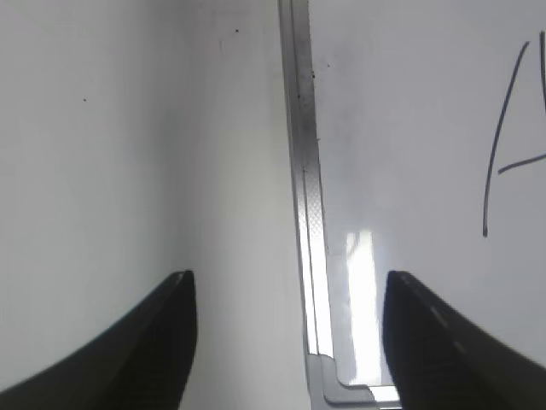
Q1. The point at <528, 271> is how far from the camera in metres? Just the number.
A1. 0.275

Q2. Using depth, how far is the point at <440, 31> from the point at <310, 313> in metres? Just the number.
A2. 0.199

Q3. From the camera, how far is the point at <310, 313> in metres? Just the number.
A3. 0.284

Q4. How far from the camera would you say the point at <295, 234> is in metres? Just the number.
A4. 0.282

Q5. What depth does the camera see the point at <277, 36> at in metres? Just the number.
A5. 0.271

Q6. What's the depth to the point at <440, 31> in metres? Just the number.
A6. 0.263

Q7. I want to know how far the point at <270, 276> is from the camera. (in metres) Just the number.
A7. 0.286

